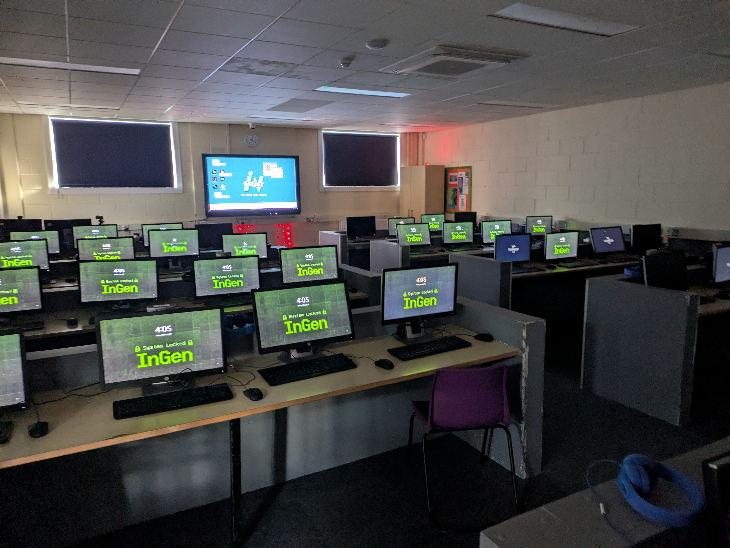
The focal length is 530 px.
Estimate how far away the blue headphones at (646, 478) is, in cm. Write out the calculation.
Edges: (619, 472), (700, 509)
Actual span ≈ 20.2 cm
Span in pixels = √((700 - 619)² + (509 - 472)²) = 89 px
Distance = focal length × actual span / span in pixels = 530 × 20.2 / 89 = 120.3 cm
